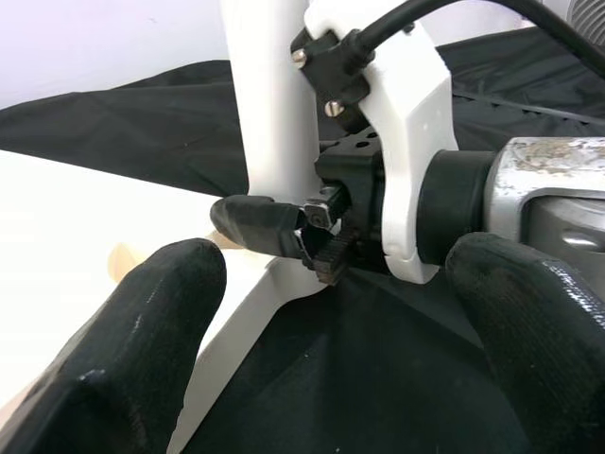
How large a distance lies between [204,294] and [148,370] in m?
0.021

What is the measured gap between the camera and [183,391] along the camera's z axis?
7.0cm

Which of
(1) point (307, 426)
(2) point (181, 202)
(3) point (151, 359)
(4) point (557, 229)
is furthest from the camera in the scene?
(2) point (181, 202)

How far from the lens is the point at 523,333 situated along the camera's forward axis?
0.225ft

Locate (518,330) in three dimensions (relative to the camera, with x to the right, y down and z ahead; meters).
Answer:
(0.039, 0.019, 0.070)

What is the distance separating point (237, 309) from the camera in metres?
0.165

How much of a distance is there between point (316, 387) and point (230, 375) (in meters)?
0.039

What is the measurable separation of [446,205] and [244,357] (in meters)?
0.115

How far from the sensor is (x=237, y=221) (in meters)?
0.158

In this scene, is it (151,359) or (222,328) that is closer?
(151,359)

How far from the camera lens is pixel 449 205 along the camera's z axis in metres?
0.119

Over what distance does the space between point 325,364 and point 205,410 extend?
0.178 feet

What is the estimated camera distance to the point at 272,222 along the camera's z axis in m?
0.142

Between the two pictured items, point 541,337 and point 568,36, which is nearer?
point 541,337

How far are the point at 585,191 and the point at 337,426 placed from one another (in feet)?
0.382

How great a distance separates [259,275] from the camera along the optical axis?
17.7 cm

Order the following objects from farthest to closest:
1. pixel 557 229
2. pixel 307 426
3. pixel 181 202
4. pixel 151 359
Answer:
pixel 181 202
pixel 307 426
pixel 557 229
pixel 151 359

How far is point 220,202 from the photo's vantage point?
171mm

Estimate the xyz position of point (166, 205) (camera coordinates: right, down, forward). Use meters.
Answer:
(-0.085, -0.012, 0.236)

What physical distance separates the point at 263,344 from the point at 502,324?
13.2 centimetres

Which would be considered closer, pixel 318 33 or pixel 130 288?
pixel 130 288

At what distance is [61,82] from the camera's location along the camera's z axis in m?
0.486

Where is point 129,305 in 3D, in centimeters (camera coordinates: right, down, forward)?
(-2.8, 1.3, 6.2)
